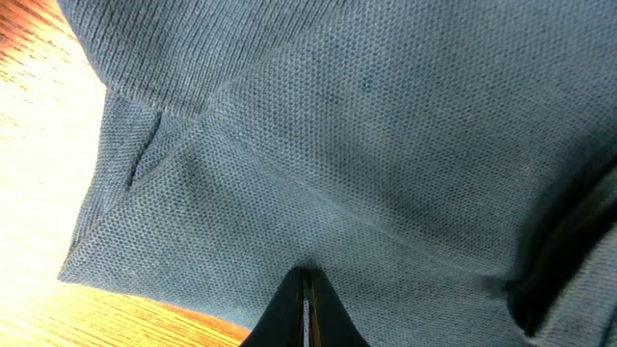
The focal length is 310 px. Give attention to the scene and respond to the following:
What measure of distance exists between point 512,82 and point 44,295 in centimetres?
18.8

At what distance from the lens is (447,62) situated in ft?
0.245

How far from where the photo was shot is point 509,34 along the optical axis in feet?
0.237

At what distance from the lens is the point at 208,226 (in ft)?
0.296

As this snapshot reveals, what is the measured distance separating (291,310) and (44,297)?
0.425ft

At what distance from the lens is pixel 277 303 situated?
0.071m

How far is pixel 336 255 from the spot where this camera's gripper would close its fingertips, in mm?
13

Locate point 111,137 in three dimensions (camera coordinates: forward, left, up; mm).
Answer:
(88, 56, 10)

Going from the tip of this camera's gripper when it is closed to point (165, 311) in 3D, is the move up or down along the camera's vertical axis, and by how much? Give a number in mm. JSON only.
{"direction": "down", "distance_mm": 25}

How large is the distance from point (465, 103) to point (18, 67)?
0.412 feet

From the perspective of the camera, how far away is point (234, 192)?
8.9cm

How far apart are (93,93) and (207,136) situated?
4.1 centimetres

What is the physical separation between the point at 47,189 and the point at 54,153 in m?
0.016

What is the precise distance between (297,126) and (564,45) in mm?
66

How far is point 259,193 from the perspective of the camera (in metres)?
0.090

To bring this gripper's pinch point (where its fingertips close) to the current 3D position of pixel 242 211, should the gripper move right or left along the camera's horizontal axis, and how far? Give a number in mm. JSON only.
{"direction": "left", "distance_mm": 18}

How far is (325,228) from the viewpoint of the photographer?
0.095 m

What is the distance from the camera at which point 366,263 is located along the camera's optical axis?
98mm

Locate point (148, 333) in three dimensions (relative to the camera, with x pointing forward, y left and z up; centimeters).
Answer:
(13.9, 7.2, -7.2)

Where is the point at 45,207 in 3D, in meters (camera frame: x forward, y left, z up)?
(0.112, 0.095, -0.012)

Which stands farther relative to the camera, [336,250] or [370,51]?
[336,250]

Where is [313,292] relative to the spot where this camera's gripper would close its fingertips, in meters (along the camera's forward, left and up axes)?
(-0.019, -0.002, 0.005)

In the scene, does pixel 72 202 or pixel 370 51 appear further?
pixel 72 202

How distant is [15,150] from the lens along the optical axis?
0.103m

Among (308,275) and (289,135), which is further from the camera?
(308,275)
